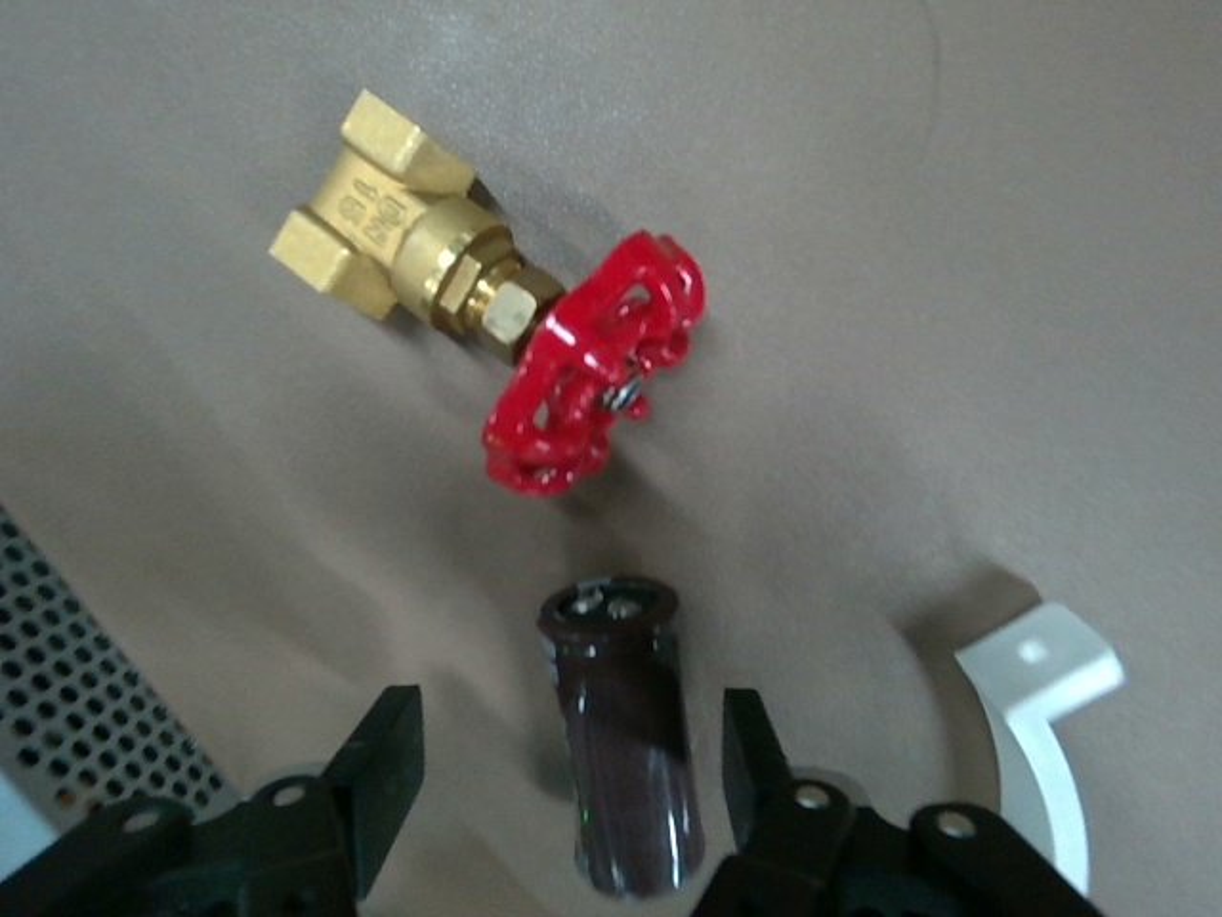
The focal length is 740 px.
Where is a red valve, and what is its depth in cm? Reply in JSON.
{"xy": [592, 381], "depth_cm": 11.4}
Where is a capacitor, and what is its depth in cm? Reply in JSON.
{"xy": [621, 755], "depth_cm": 14.1}
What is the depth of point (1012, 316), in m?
0.16
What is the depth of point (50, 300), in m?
0.15
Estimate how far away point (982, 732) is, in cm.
17.7
